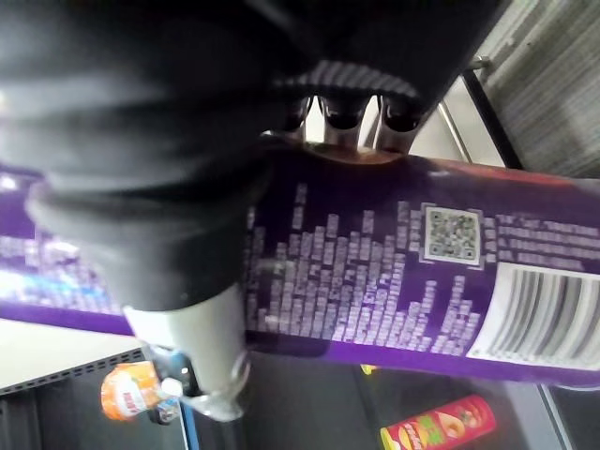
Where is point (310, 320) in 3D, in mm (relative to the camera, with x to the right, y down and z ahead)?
(6, 26, 88)

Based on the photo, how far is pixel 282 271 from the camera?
0.085 m

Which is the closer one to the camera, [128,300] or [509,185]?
[128,300]

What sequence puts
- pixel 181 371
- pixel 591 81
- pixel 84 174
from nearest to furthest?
pixel 84 174, pixel 181 371, pixel 591 81

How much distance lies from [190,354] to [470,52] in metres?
0.090

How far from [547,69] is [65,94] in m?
0.954

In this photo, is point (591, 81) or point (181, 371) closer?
point (181, 371)

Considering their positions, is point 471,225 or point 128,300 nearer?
point 128,300

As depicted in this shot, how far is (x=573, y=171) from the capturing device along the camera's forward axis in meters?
0.674

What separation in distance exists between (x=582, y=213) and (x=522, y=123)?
0.899 m

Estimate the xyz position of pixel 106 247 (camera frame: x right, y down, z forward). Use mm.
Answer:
(-34, 2, 52)

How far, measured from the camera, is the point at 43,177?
78mm

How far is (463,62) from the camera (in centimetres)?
5.9

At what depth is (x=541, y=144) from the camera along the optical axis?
729 millimetres

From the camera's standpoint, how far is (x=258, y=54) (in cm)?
4.6

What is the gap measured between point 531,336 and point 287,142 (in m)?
0.098

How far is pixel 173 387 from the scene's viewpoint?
0.076 metres

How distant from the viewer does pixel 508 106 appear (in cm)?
78.3

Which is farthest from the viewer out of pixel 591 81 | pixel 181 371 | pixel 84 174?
pixel 591 81

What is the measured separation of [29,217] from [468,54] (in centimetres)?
11.6

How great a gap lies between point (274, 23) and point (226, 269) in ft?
0.153

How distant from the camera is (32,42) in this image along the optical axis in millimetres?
36

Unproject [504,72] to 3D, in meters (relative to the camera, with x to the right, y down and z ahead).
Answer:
(0.571, -0.440, 0.759)
